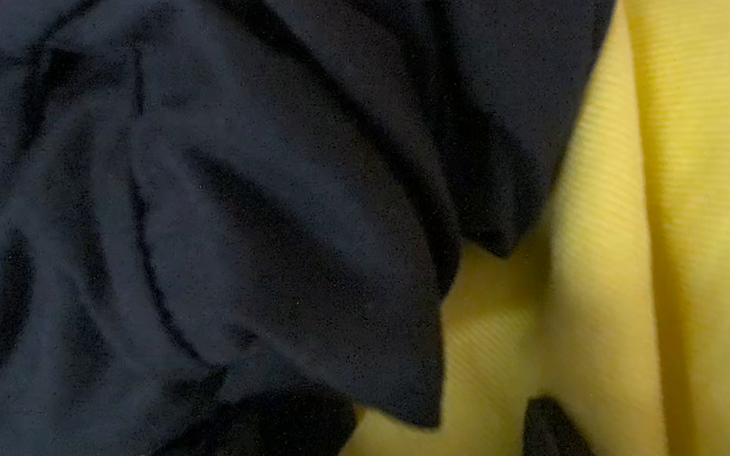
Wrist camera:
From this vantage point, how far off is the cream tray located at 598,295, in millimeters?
I can't find the cream tray in this picture.
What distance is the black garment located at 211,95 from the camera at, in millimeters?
66 millimeters
